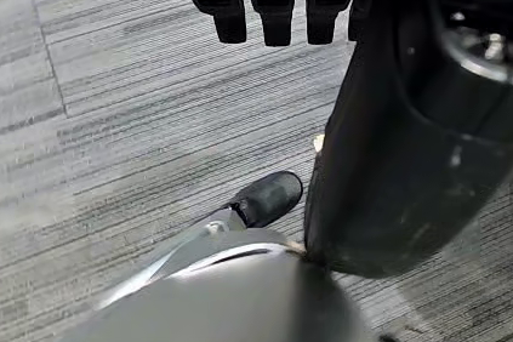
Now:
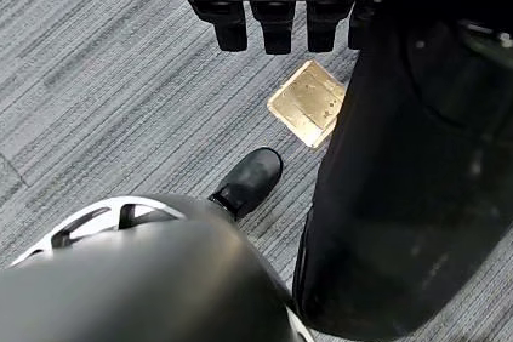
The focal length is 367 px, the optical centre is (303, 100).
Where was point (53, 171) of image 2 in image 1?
[96, 113]
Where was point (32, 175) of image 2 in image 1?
[75, 108]
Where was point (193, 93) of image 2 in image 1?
[253, 100]
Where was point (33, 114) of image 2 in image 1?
[101, 52]
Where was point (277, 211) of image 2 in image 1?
hidden
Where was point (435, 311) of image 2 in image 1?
on the gripper
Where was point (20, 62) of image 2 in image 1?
out of view
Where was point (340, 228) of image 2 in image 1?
on the gripper
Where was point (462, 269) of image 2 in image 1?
on the gripper
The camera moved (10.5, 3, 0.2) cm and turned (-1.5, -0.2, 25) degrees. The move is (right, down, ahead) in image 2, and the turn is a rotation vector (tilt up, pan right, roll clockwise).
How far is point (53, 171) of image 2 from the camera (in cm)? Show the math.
In image 1: (96, 113)
Lens distortion: small
Without the rotation = (96, 113) rotated by (1.5, 0.2, -25) degrees = (121, 189)
Disparity in x = 121 − 53 = 68 px
Pixels from centre = 121 − 303 = -182 px
Depth = (focal length × move right − pixels from centre × move ahead) ÷ disparity = (367 × 10.5 − (-182) × 0.2) ÷ 68 = (3853.5 − (-36.4)) ÷ 68 = 3889.9 ÷ 68 = 57.2 cm
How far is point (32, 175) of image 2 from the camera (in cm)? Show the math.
In image 1: (75, 108)
Lens distortion: small
Without the rotation = (75, 108) rotated by (1.5, 0.2, -25) degrees = (100, 193)
Disparity in x = 100 − 32 = 68 px
Pixels from centre = 100 − 303 = -203 px
Depth = (focal length × move right − pixels from centre × move ahead) ÷ disparity = (367 × 10.5 − (-203) × 0.2) ÷ 68 = (3853.5 − (-40.6)) ÷ 68 = 3894.1 ÷ 68 = 57.3 cm
